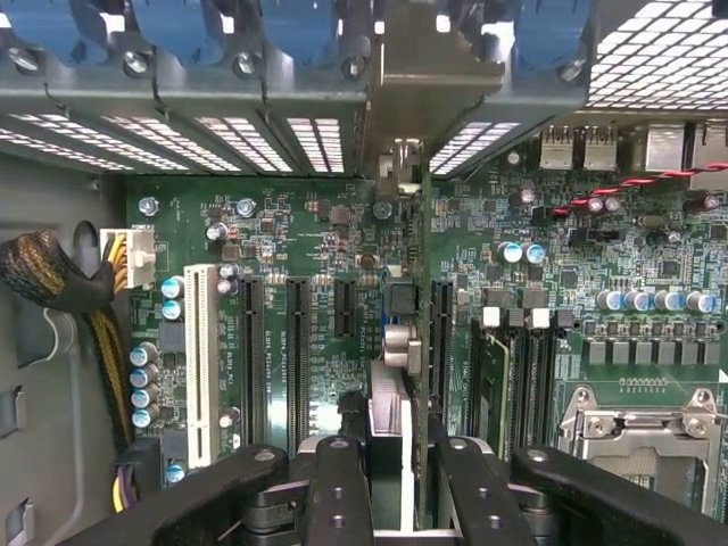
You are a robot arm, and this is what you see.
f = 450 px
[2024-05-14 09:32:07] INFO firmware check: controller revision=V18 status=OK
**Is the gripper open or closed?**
The gripper is mostly closed, with its jaws around an upright card.

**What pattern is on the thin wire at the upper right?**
The thin wire has red and black twisted stripes.

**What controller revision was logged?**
V18

**How far apart, point to point, are the spot at pixel (400, 341) and the point at (565, 522)? Roughly is fine.**
~6 cm

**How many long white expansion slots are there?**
There is one long white expansion slot.

**Please determine whether the motherboard at pixel (637, 249) is closer to the camera than the point at (403, 27). Write 1 for yes and 0 for no.**
0

**Let me know whether the spot at pixel (400, 341) is farther from the camera than 10 cm. Write 1 for yes and 0 for no.**
1

**Could you estimate how far the point at (474, 164) is from the camera? Roughly is fine.**
Around 16 cm.

